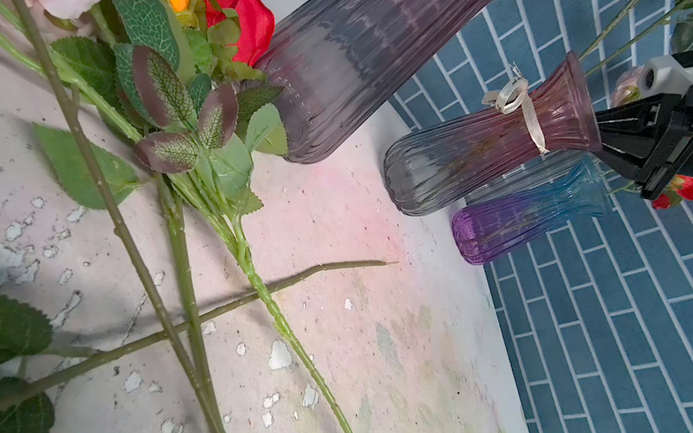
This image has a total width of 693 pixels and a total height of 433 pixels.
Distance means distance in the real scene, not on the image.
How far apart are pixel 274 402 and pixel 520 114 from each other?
355 millimetres

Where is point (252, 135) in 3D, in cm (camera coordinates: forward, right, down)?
(22.7, -6.0, -4.6)

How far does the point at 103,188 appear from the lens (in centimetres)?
13.8

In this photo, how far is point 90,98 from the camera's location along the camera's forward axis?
6.04 inches

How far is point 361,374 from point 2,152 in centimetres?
26.2

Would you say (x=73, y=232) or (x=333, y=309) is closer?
(x=73, y=232)

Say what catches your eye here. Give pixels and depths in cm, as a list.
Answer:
- flowers [164,88]: 16.9 cm
- floral mat [336,226]: 34.5 cm

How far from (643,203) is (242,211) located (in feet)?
2.778

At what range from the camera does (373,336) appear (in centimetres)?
32.6

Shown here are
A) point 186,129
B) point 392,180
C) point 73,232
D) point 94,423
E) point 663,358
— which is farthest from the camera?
point 663,358

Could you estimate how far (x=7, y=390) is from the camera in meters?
0.102

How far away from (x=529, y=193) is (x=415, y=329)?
0.383 metres

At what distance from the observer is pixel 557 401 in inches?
27.72

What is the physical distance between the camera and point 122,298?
15.5 cm

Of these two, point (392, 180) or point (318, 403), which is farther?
point (392, 180)

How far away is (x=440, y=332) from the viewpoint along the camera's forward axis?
1.515 feet

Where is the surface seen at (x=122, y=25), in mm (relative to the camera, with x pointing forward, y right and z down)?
(173, -108, -85)

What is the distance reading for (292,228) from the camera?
0.936 ft
